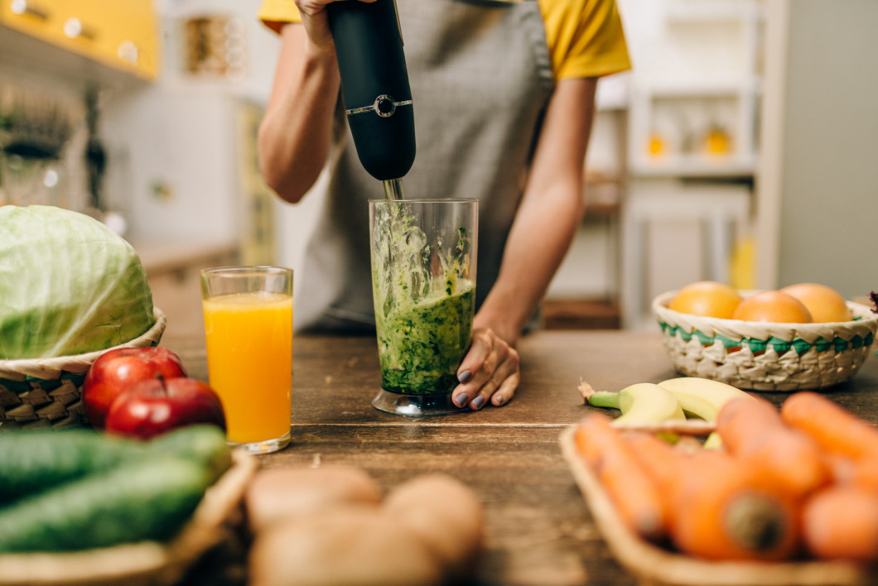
Of the glass of orange juice at <250, 351> and the potato at <306, 492>, which has the smaller depth?

The potato

Depth reading at the tall glass at <422, 299> (cm)?

75.2cm

How far back from the lens is the banana bunch (cm)?

69.9cm

how far away is the red apple at <163, 407> from the camera in this shot
Answer in cm.

58.1cm

